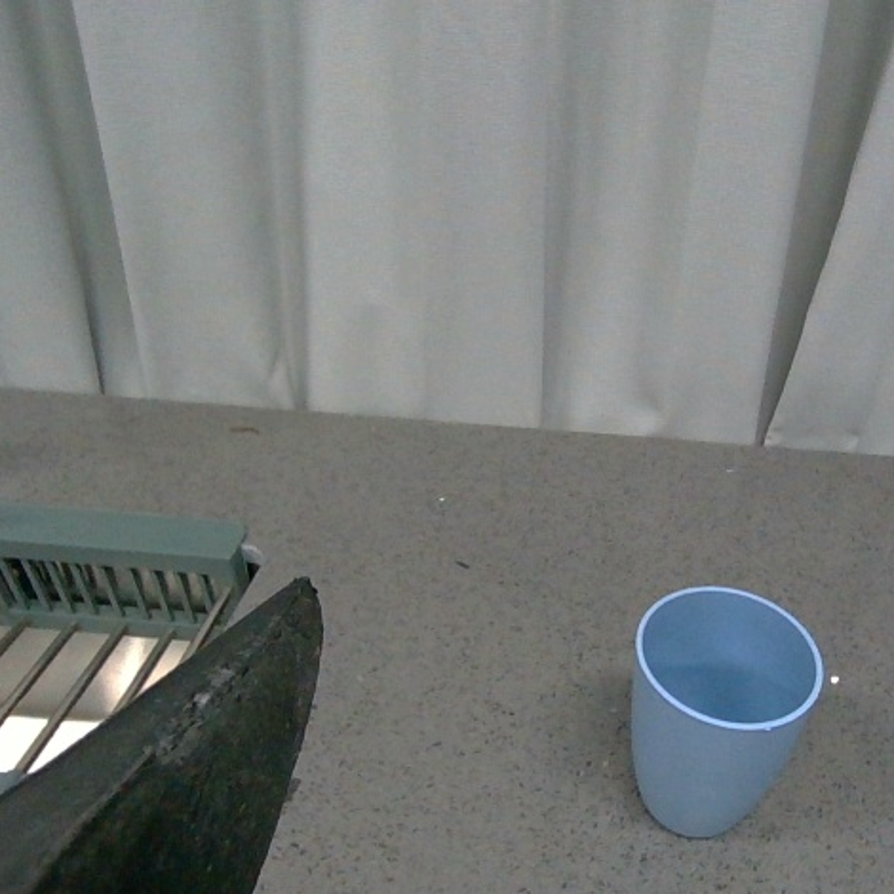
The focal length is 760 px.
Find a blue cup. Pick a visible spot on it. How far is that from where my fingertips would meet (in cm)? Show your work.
Where the fingertips would meet: pixel (628, 628), depth ~ 10.2 cm
Blue cup: pixel (729, 674), depth ~ 37.5 cm
Forward = object depth - fingertip depth = 37.5 - 10.2 = 27.3 cm
Right of the fingertips ~ 7.4 cm
Down from the fingertips ~ 8.1 cm
Total distance = sqrt(forward**2 + right**2 + down**2) = sqrt(27.3**2 + 7.4**2 + 8.1**2) = 29.4 cm
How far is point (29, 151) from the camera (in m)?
0.558
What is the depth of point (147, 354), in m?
0.639
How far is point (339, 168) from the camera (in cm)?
55.1
